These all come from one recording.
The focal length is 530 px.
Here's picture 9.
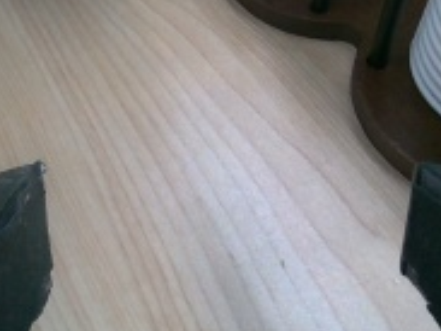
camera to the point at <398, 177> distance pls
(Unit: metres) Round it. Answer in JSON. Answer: {"answer_m": 0.20}
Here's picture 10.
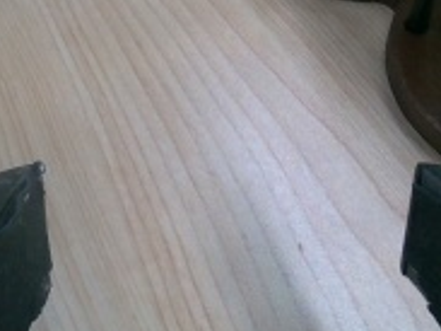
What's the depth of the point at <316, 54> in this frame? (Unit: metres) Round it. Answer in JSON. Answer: {"answer_m": 0.20}
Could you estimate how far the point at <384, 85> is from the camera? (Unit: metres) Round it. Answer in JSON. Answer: {"answer_m": 0.19}
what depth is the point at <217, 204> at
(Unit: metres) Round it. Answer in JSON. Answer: {"answer_m": 0.18}
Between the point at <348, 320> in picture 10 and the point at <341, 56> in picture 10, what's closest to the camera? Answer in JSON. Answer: {"answer": "point at <348, 320> in picture 10"}
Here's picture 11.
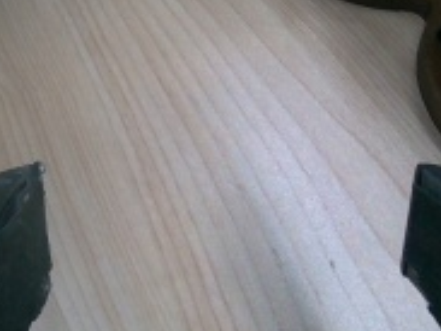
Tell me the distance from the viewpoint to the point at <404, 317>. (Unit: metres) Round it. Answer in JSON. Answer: {"answer_m": 0.16}
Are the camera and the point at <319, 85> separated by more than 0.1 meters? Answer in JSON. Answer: {"answer": true}
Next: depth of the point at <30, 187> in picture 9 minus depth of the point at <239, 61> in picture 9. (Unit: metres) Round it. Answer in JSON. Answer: {"answer_m": -0.14}
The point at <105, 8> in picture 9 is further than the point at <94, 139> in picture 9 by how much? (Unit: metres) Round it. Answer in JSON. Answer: {"answer_m": 0.04}
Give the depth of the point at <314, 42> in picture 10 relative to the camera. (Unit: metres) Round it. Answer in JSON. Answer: {"answer_m": 0.21}
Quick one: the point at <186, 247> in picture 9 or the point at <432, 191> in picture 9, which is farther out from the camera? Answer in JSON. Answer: {"answer": "point at <186, 247> in picture 9"}
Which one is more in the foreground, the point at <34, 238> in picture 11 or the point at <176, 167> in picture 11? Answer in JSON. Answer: {"answer": "point at <34, 238> in picture 11"}
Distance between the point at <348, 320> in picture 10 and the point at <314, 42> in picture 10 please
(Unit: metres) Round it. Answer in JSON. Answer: {"answer_m": 0.11}
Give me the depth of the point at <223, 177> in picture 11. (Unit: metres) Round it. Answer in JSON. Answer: {"answer_m": 0.18}
